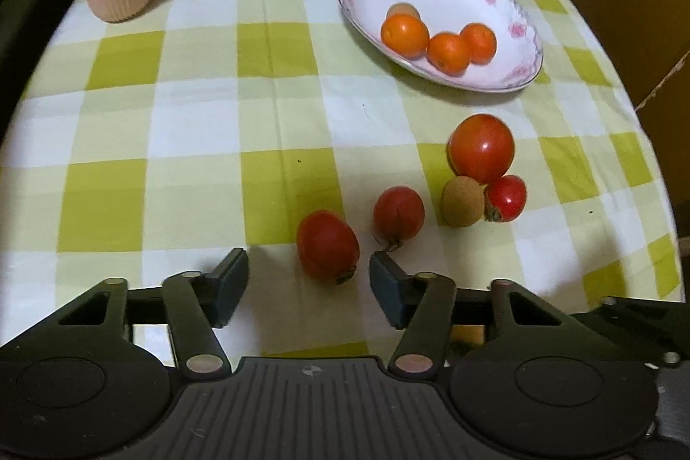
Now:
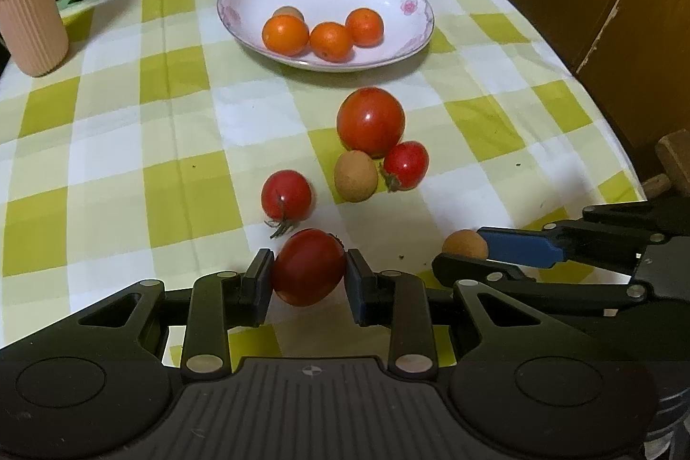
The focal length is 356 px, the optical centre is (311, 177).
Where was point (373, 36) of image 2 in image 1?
[486, 56]
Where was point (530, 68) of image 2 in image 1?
[609, 114]
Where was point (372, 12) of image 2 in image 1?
[489, 30]
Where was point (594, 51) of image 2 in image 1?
[652, 98]
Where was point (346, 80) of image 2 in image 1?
[454, 94]
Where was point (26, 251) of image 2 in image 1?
[89, 226]
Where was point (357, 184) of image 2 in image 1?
[465, 213]
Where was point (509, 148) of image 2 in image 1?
[586, 195]
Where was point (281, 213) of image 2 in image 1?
[395, 231]
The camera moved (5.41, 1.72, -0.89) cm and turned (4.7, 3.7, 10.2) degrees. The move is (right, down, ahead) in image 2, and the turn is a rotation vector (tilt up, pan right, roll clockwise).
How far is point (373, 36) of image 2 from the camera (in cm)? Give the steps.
In image 1: (486, 56)
Lens distortion: too large to triangulate
Estimated depth ≈ 26.9 cm
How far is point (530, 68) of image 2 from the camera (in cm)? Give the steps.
In image 1: (609, 114)
Lens distortion: too large to triangulate
Estimated depth ≈ 30.3 cm
